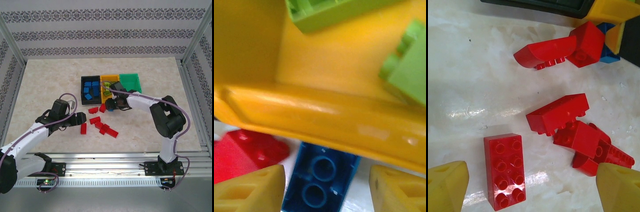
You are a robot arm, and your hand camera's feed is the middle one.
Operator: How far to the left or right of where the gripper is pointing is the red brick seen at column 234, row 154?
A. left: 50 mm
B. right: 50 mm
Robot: A.
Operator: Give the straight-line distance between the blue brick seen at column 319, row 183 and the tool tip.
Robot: 6 mm.
